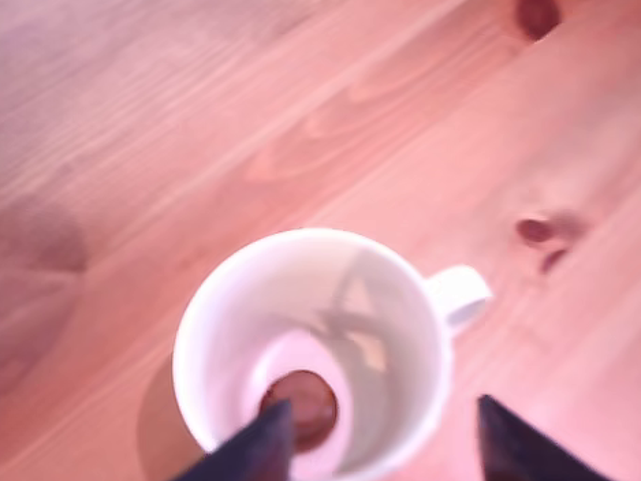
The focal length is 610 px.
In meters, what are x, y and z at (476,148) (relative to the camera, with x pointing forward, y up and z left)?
(0.304, 0.046, -0.077)

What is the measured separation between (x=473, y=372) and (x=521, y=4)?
0.695ft

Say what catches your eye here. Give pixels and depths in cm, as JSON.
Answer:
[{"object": "brown coffee capsule", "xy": [302, 403], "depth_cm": 24.5}]

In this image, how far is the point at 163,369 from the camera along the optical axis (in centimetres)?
25.5

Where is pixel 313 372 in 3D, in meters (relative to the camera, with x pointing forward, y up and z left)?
(0.251, -0.054, 0.003)

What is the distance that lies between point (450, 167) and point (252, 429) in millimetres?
214

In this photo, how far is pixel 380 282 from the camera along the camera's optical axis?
0.197 metres

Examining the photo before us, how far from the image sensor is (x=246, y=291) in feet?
0.645

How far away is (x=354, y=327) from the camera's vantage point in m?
0.238

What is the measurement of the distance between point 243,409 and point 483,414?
0.467 feet

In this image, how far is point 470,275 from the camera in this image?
0.205 metres

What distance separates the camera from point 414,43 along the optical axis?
33.2cm

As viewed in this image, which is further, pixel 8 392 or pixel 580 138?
pixel 580 138

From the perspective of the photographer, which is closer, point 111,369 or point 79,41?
point 111,369

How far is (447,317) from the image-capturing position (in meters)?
0.202

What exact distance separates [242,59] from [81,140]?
8.9 cm

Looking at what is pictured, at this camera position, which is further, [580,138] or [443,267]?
[580,138]

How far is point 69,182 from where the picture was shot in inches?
11.54
